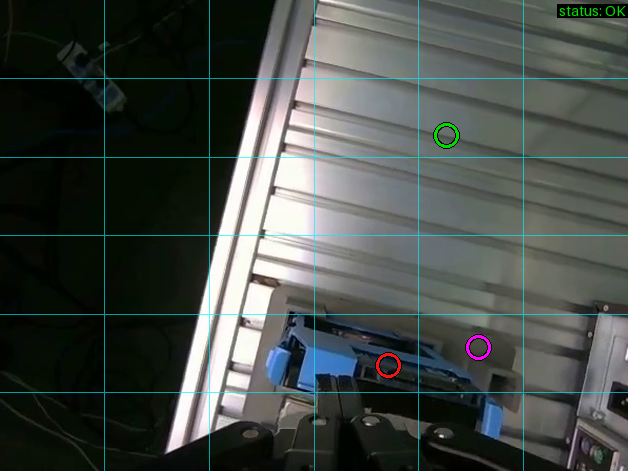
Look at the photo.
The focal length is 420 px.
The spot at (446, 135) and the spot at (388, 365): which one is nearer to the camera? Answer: Looks like the spot at (388, 365).
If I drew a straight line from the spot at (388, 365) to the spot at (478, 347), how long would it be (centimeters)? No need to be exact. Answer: Estimated: 18 cm.
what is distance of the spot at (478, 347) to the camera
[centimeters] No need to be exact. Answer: 36 cm from the camera.
